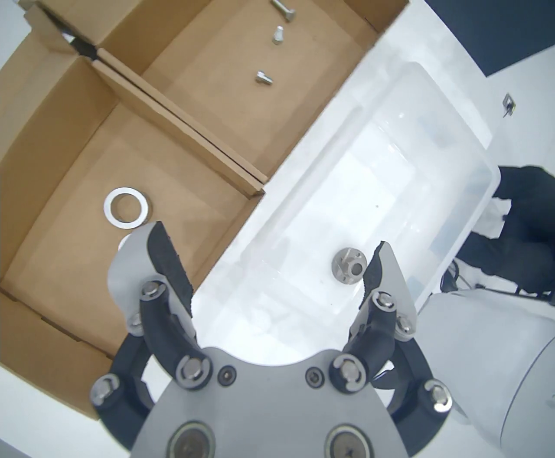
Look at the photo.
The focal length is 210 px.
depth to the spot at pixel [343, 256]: 30.5 cm
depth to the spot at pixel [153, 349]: 6.6 cm
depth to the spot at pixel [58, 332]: 24.1 cm
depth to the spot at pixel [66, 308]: 25.0 cm
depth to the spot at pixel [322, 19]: 28.1 cm
